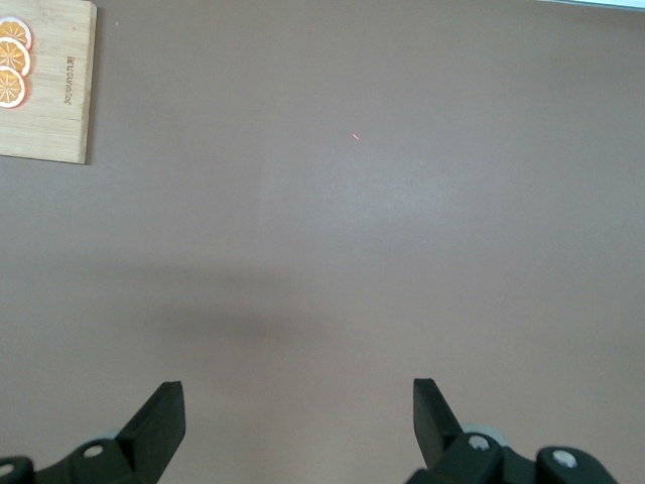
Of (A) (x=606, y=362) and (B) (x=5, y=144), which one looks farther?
(A) (x=606, y=362)

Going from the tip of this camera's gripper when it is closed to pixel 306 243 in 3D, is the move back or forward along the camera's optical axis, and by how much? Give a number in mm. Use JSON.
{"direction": "forward", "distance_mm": 451}

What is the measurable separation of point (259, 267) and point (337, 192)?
17.0 cm

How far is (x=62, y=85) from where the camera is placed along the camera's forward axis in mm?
585

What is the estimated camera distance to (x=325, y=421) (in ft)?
2.069

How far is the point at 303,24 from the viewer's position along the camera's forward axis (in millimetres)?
597

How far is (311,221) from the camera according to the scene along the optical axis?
613 millimetres

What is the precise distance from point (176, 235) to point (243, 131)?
7.60 inches

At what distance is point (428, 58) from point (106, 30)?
0.499 m

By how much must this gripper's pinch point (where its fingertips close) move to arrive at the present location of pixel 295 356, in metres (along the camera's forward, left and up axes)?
(0.460, 0.036, -0.121)

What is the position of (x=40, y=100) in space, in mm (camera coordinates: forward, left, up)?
(586, 431, 217)

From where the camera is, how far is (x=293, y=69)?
60.1 centimetres

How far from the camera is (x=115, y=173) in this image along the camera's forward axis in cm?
60.5

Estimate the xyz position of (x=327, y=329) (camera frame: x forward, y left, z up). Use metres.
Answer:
(0.623, -0.003, -0.136)

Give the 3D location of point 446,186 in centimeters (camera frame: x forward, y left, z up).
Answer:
(61.2, -19.2, 9.0)

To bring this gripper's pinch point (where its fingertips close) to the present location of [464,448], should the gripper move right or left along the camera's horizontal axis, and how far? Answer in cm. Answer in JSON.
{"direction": "right", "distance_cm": 4.9}

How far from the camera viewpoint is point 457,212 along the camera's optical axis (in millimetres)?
615

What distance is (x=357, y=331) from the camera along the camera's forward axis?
623mm

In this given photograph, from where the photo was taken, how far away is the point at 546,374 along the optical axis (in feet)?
2.068

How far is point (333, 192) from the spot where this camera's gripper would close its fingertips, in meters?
0.469

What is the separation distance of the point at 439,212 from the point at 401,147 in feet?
0.386

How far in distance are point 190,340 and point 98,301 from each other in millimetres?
159

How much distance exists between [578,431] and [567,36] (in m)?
0.633
